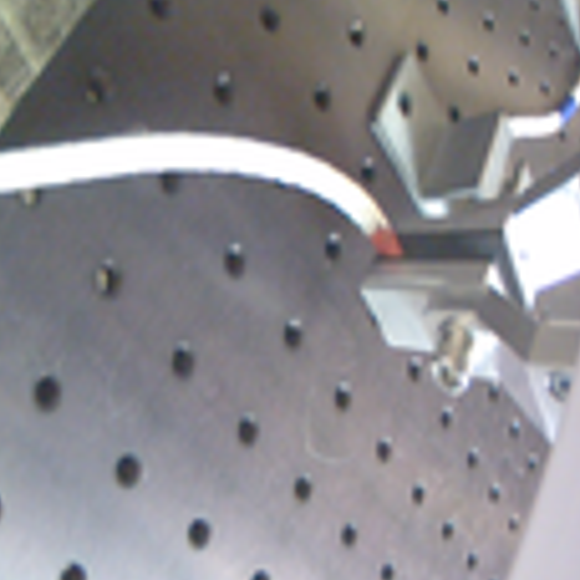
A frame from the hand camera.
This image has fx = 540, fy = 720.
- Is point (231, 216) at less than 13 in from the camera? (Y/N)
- Y
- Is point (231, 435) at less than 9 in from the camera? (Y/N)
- Y
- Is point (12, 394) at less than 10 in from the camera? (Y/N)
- Y
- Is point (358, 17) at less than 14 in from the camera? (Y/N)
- Y
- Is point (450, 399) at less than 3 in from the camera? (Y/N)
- N
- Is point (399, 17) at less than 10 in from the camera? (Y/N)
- Y
